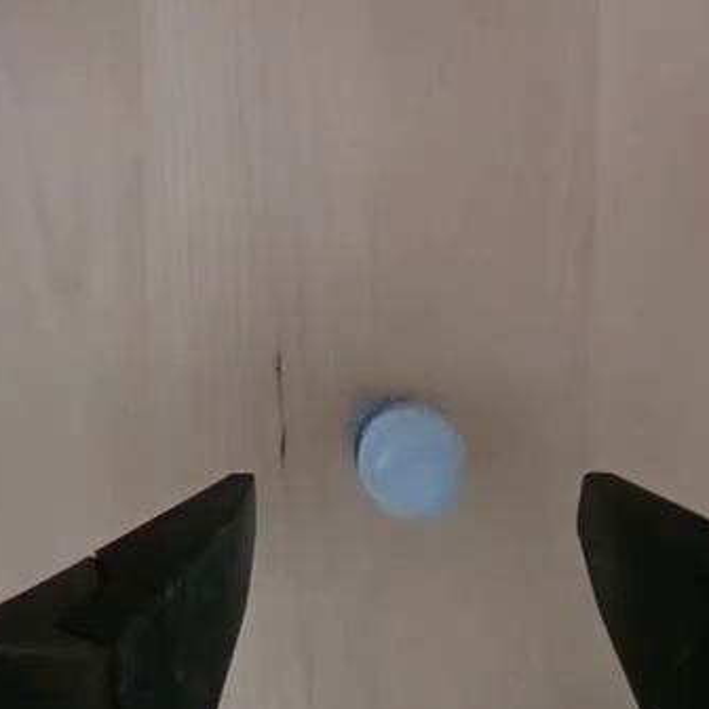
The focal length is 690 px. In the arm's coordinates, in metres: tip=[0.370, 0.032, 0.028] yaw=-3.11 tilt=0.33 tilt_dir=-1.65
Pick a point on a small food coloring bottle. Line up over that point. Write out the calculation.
Small food coloring bottle: pixel (414, 458)
Where the gripper would land: (425, 499)
Gap right in the image ≈ -0.002 m
Gap up in the image ≈ 0.007 m
Image right, in the arm's axes = (cos(yaw), sin(yaw)) = (cos(-3.11), sin(-3.11)) = (-1.000, -0.032)
Image up, in the arm's axes = (-sin(yaw), cos(yaw)) = (0.032, -1.000)
Move = gap right × image right + gap up × image up = -0.002 × (-1.000, -0.032) + 0.007 × (0.032, -1.000) = (0.002, -0.007) m
Goal = tip + move = (0.370, 0.032) + (0.002, -0.007) = (0.372, 0.025) m
Length of the move = √(0.002² + (-0.007)²) = 0.007 m
Lined up already (within 0.02 m)? 0.007 < 0.02, so yes
